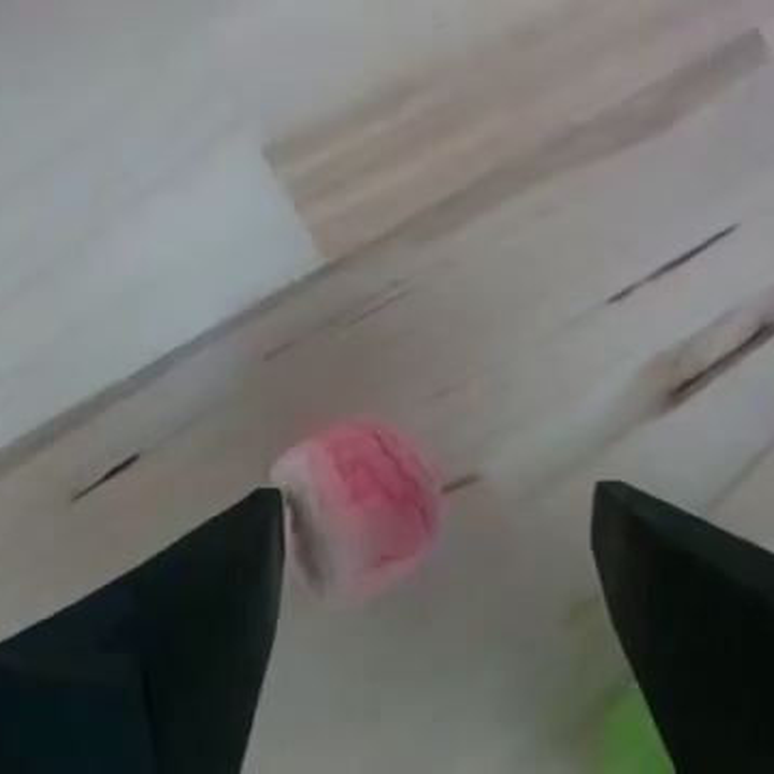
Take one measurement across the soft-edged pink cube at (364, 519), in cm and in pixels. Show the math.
Physical size ≈ 2.7 cm
Edge pixels: (321, 432), (395, 580)
Apparent size = √((395 − 321)² + (580 − 432)²) = 165 px
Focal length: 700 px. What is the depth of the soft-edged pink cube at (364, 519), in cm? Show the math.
Distance = focal length × physical size ÷ apparent size = 700 × 2.7 ÷ 165 = 11.5 cm
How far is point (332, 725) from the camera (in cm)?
12.4
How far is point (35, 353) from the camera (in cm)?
11.4
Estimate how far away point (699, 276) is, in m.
0.125
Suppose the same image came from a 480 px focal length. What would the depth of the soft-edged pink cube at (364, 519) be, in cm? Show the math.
Distance = focal length × physical size ÷ apparent size = 480 × 2.7 ÷ 165 = 7.9 cm
